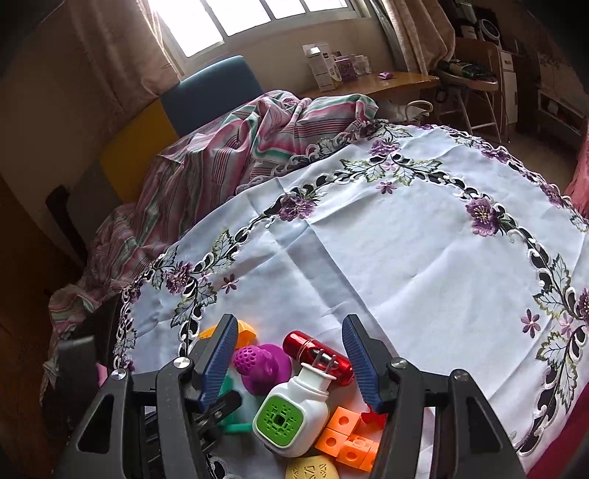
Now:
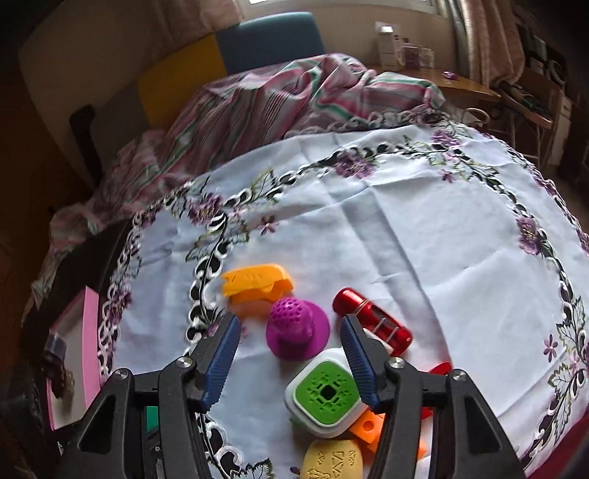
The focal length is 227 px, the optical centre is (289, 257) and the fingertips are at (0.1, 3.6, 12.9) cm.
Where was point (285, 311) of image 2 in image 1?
[242, 358]
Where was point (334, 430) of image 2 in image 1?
[290, 450]
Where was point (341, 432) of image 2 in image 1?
[305, 450]
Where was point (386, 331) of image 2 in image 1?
[323, 363]
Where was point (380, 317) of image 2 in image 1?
[318, 353]
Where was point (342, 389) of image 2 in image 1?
[288, 416]
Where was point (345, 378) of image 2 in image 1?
[289, 407]
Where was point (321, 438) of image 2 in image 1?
[288, 457]
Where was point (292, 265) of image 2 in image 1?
[254, 315]
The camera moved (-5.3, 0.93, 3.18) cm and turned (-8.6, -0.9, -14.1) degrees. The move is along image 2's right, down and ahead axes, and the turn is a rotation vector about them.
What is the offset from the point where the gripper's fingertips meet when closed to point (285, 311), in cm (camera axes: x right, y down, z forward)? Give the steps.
Match in image 1: (242, 358)
Lens distortion: too large to triangulate
Depth by eye ≈ 16.4 cm
Right of the camera = (x − centre x) × depth / focal length = (285 − 289) × 16.4 / 227 = -0.3 cm
Down from the camera = (y − centre y) × depth / focal length = (311 − 257) × 16.4 / 227 = 3.9 cm
Offset = (right, down, depth) − fingertips = (-0.3, 3.9, 16.4) − (0.1, 3.6, 12.9) = (-0.4, 0.3, 3.5) cm
Between the fingers? no
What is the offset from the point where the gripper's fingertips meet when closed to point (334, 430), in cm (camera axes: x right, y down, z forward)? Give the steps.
Match in image 1: (290, 450)
Lens distortion: too large to triangulate
Depth by eye ≈ 10.9 cm
Right of the camera ≈ 2.8 cm
Down from the camera ≈ 10.8 cm
Offset = (right, down, depth) − fingertips = (2.8, 10.8, 10.9) − (0.1, 3.6, 12.9) = (2.7, 7.2, -2.0) cm
Between the fingers? no
